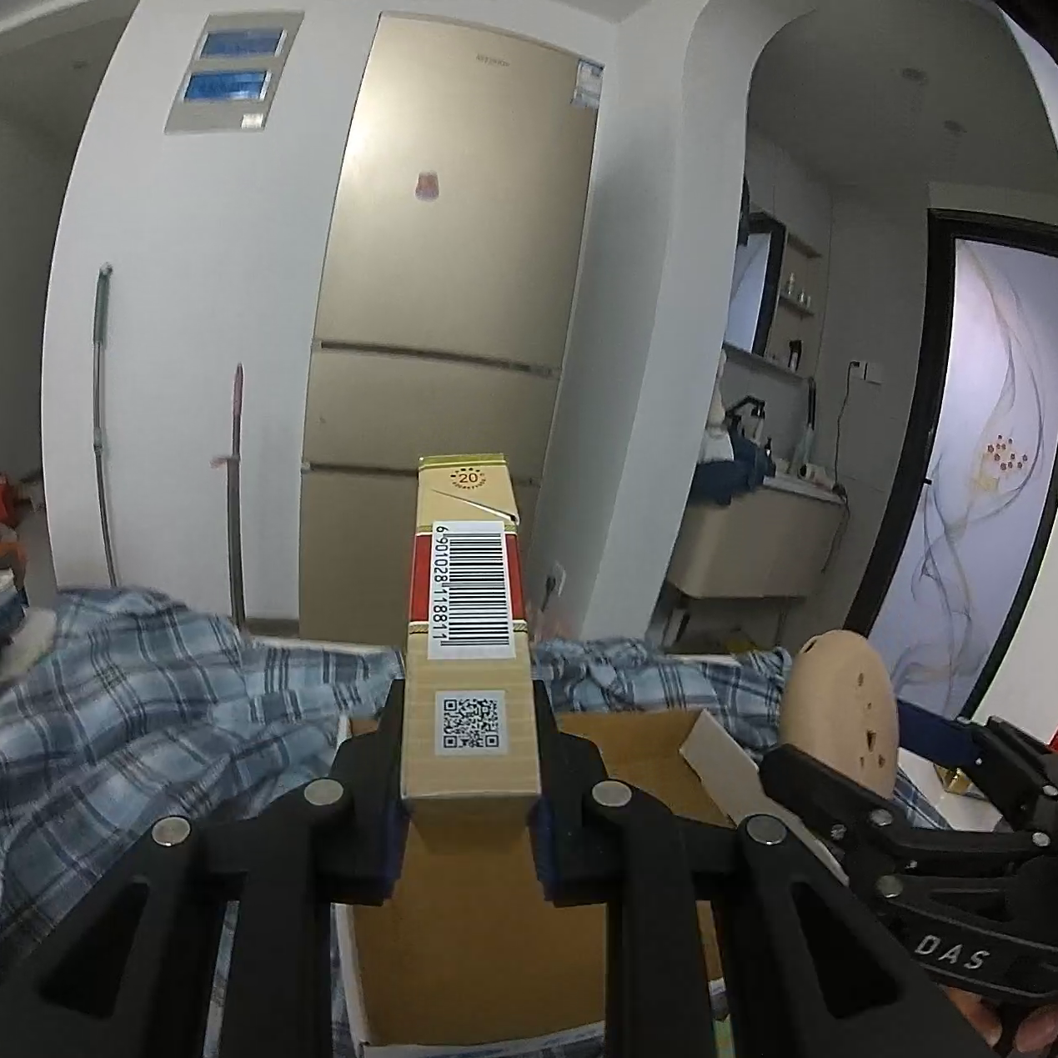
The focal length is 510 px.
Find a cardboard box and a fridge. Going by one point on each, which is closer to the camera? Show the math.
Cardboard box: at (468, 743), depth ≈ 7.9 cm
Fridge: at (453, 250), depth ≈ 87.6 cm
Compare the depths: 7.9 < 87.6
Closer: cardboard box
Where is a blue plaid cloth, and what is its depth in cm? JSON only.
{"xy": [147, 713], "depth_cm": 24.8}
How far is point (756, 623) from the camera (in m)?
2.158
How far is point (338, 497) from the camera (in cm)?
102.9
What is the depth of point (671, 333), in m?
1.134
